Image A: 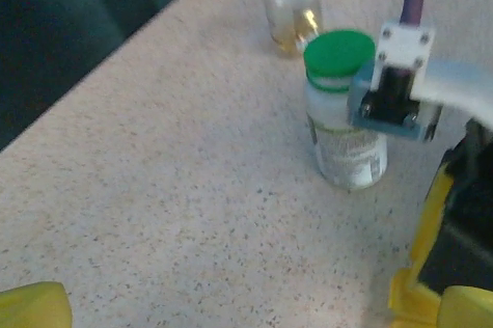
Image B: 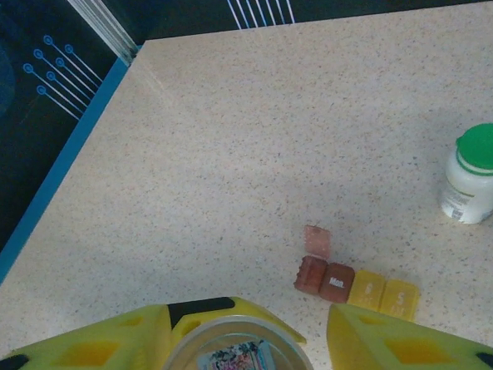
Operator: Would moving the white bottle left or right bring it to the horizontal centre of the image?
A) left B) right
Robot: A) left
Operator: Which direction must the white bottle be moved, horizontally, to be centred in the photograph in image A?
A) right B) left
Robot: B) left
